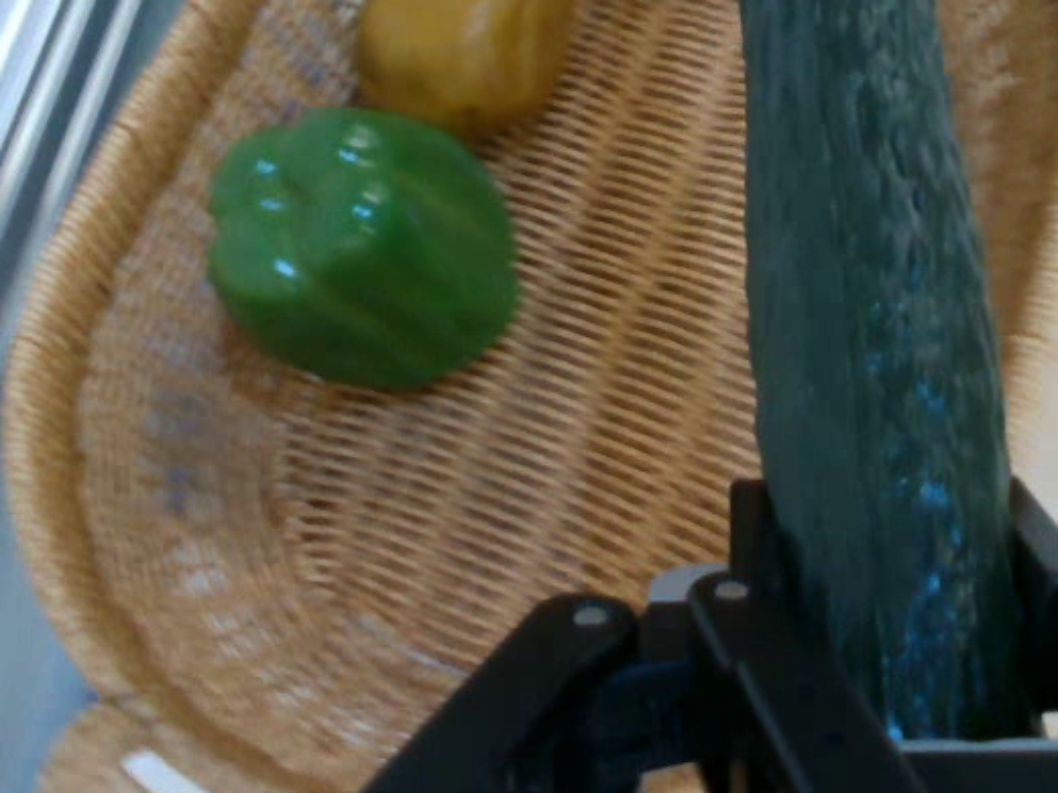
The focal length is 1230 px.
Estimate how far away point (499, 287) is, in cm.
36.1
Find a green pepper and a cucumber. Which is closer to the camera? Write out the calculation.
Green pepper: at (363, 249), depth ≈ 31.8 cm
Cucumber: at (875, 350), depth ≈ 15.3 cm
Compare the depths: 15.3 < 31.8
Closer: cucumber
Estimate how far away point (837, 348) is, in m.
0.15
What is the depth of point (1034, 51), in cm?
36.8
